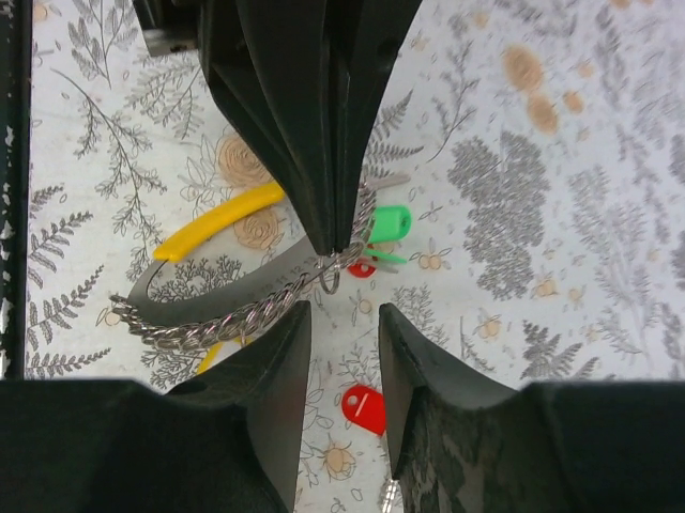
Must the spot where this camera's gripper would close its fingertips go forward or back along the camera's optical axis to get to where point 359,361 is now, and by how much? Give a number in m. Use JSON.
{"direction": "forward", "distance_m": 0.101}

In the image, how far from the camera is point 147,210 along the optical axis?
0.746 ft

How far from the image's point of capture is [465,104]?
0.310 meters

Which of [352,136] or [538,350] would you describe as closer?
[352,136]

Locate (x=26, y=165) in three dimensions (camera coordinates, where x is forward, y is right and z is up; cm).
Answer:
(21.3, -16.4, 5.0)

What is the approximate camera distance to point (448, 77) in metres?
0.310

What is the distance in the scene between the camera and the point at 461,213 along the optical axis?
29.2 cm

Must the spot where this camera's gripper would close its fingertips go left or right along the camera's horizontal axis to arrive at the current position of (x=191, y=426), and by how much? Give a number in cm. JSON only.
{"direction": "left", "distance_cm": 1.6}

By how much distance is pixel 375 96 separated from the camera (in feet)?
0.410

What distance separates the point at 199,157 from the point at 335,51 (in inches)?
5.99

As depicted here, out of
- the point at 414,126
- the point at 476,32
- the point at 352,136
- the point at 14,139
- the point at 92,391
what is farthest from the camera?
the point at 476,32

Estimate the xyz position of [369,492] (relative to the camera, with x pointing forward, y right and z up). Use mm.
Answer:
(239, 13, -133)

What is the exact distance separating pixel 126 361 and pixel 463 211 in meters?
0.228

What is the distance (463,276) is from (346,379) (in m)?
0.107

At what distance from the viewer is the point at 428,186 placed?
0.287m

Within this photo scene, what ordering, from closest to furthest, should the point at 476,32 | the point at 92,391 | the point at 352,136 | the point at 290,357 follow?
the point at 92,391 → the point at 290,357 → the point at 352,136 → the point at 476,32

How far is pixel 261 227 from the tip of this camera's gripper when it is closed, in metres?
0.115

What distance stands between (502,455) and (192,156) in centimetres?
23.9

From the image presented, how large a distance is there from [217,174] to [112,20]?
0.107 meters

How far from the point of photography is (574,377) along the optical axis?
0.298m

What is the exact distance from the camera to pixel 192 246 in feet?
0.740

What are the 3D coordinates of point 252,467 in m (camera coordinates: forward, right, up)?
(0.063, -0.014, -0.031)

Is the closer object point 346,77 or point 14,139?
point 346,77

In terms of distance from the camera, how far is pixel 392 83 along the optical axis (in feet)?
0.960

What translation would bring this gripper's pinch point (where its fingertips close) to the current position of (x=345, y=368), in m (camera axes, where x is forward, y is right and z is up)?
(0.098, 0.000, -0.045)
